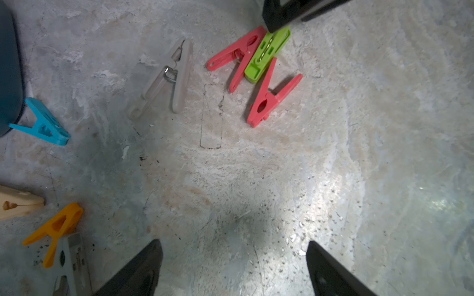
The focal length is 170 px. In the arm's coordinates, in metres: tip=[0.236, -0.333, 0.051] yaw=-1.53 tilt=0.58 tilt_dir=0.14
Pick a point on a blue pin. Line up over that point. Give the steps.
Blue pin: at (47, 130)
Where the gripper would land: (237, 221)
Error right in the image ~ -0.169 m
Error up in the image ~ 0.074 m
Image right, in the arm's axes = (cos(yaw), sin(yaw)) = (cos(-1.53), sin(-1.53)) = (0.041, -0.999)
Image up, in the arm's axes = (-sin(yaw), cos(yaw)) = (0.999, 0.041)
Move = error right * image right + error up * image up = -0.169 * (0.041, -0.999) + 0.074 * (0.999, 0.041) = (0.067, 0.172) m
New position = tip + move = (0.236, -0.333) + (0.067, 0.172) = (0.303, -0.161) m
Distance to move = sqrt(0.067**2 + 0.172**2) = 0.185 m
Lined up already (within 0.02 m)? 0.185 >= 0.02, so no
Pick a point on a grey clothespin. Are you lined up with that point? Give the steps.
Grey clothespin: at (69, 267)
Where the gripper would land: (237, 221)
Error right in the image ~ -0.133 m
Error up in the image ~ -0.033 m
Image right, in the arm's axes = (cos(yaw), sin(yaw)) = (cos(-1.53), sin(-1.53)) = (0.041, -0.999)
Image up, in the arm's axes = (-sin(yaw), cos(yaw)) = (0.999, 0.041)
Move = error right * image right + error up * image up = -0.133 * (0.041, -0.999) + (-0.033) * (0.999, 0.041) = (-0.038, 0.132) m
New position = tip + move = (0.236, -0.333) + (-0.038, 0.132) = (0.198, -0.201) m
Distance to move = sqrt((-0.038)**2 + 0.132**2) = 0.137 m
Lined up (within 0.02 m)? 0.137 >= 0.02, so no
